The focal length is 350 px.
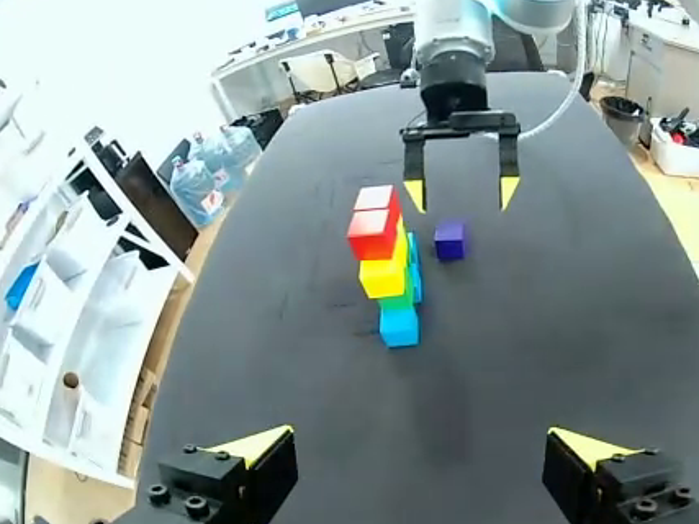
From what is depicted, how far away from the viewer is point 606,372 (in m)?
0.231

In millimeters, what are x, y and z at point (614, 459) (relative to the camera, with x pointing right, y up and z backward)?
(66, -49, -57)

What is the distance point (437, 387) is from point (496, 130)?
0.915 ft

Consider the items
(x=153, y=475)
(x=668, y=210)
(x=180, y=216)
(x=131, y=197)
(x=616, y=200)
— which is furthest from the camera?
(x=180, y=216)

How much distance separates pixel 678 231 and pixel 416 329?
162.2 cm

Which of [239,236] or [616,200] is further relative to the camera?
[239,236]

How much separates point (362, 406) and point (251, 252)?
29.8 centimetres

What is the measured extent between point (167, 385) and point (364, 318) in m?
0.286

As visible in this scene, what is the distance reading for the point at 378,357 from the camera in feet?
1.064

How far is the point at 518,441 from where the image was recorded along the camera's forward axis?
227 mm

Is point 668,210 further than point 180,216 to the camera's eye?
No

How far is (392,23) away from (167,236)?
6.533ft

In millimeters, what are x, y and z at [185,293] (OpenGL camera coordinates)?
(-939, -150, -1801)

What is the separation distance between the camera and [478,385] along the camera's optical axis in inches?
10.65

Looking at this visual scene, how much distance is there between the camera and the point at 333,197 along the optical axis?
20.58 inches

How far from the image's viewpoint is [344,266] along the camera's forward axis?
0.419 m

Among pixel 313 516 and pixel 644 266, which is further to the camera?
pixel 644 266

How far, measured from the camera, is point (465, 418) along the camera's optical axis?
10.09 inches

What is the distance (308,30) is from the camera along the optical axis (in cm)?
221.0

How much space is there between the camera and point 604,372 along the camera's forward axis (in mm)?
231

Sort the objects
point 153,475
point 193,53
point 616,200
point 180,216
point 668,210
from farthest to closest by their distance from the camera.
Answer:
point 193,53 → point 180,216 → point 668,210 → point 616,200 → point 153,475

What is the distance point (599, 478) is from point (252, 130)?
9.034 feet

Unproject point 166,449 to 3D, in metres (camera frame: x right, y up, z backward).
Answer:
(-0.238, -0.212, -0.334)
